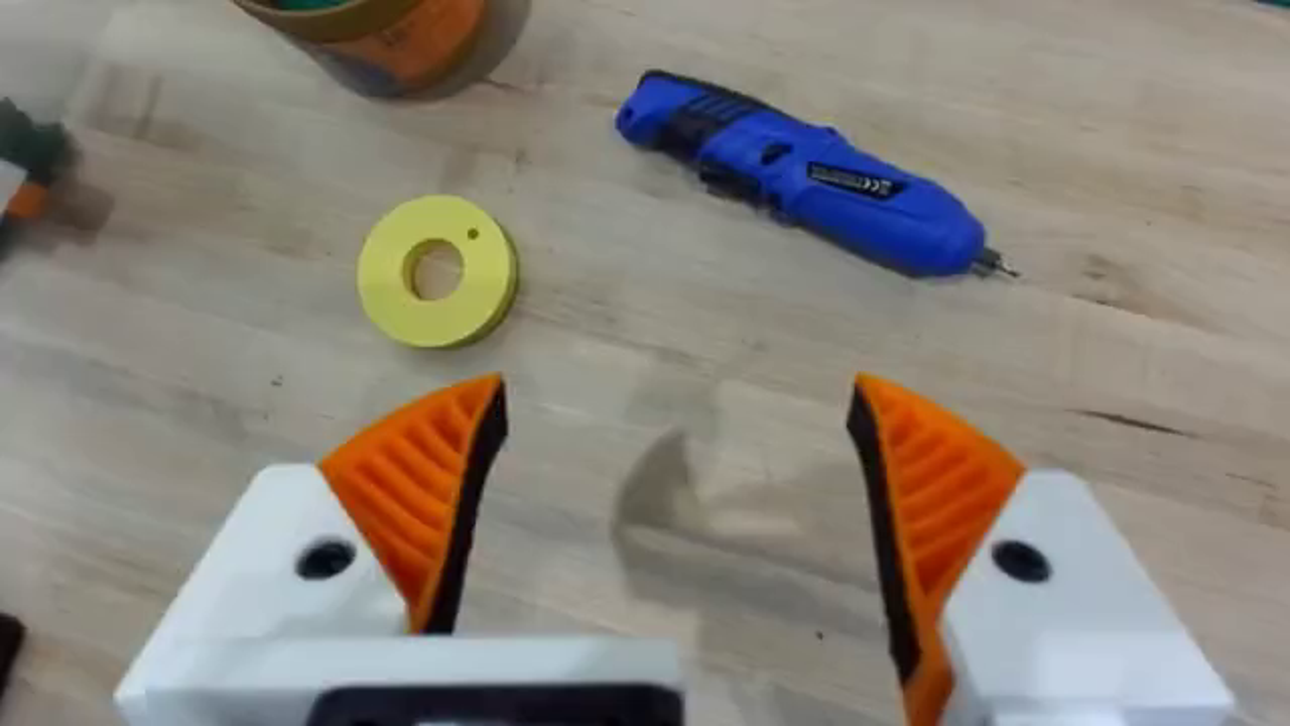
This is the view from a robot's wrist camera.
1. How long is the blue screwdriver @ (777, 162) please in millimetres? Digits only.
227
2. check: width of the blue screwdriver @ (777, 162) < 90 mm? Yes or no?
Yes
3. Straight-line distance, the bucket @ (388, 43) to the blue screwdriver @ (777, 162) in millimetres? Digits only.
220
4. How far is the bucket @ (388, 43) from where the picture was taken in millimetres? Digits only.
397
